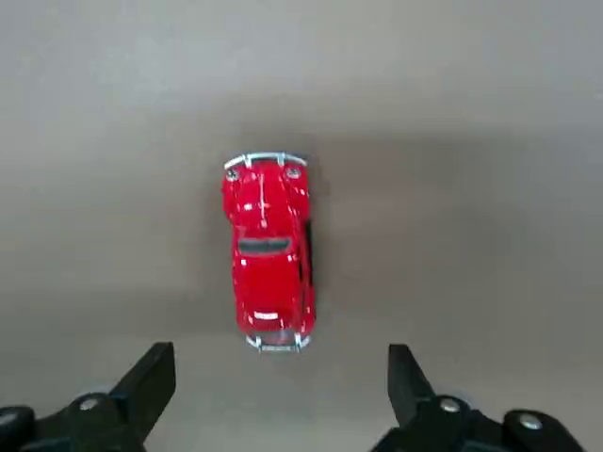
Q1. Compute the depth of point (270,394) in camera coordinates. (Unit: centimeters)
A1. approximately 24.6 cm

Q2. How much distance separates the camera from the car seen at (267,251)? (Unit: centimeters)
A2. approximately 18.1 cm

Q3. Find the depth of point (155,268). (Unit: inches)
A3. approximately 8.7 in

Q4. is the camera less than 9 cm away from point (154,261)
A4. no

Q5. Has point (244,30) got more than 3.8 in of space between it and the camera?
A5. yes

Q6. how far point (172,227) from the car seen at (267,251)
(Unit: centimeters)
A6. approximately 6.7 cm

